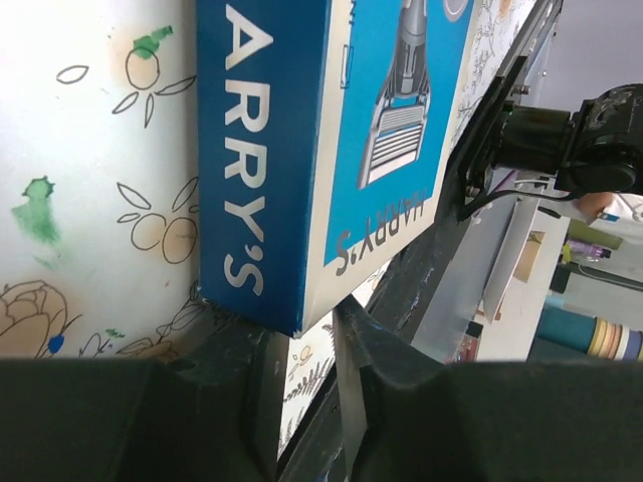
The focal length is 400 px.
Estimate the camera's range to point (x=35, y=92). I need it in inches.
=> 2.7in
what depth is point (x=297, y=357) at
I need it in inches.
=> 7.1in
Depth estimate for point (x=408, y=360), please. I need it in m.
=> 0.079m
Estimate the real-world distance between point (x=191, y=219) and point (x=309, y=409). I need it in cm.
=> 15.0cm
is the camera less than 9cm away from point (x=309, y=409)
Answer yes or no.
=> no
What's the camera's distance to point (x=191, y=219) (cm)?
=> 10.5cm
